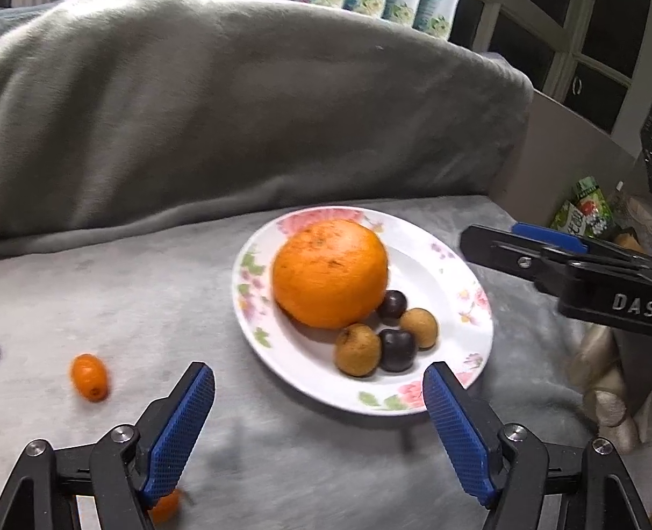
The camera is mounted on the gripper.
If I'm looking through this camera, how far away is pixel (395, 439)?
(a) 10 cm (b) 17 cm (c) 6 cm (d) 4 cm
(b)
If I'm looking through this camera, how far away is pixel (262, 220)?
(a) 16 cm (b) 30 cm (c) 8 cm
(b)
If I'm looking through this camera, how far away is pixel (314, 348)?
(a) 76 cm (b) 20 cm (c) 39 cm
(b)
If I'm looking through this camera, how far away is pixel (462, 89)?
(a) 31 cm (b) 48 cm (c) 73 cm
(a)
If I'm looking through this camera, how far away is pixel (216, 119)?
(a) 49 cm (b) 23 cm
(b)
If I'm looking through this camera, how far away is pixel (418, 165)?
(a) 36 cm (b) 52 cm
(a)
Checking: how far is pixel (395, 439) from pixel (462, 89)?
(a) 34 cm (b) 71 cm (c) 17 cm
(a)
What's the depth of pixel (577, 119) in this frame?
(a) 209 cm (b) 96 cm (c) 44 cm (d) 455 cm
(c)
